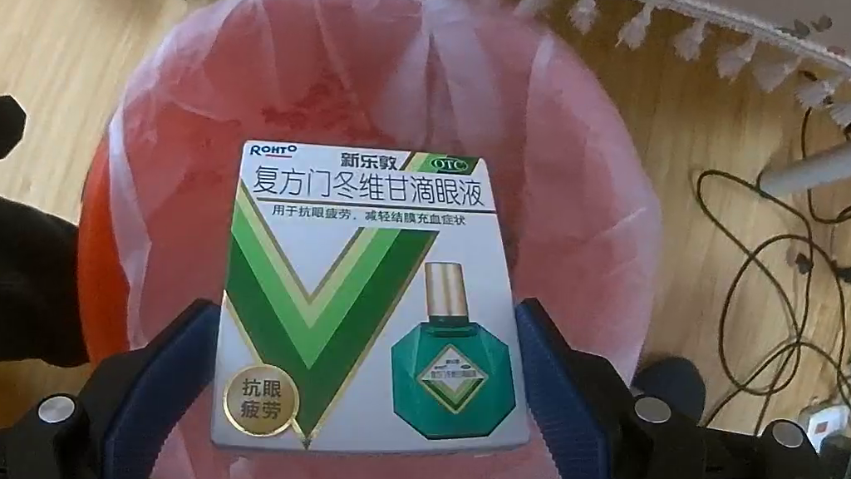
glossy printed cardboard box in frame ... Yes
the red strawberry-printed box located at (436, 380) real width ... No red strawberry-printed box visible
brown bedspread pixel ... No brown bedspread in view
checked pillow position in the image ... Not in the image
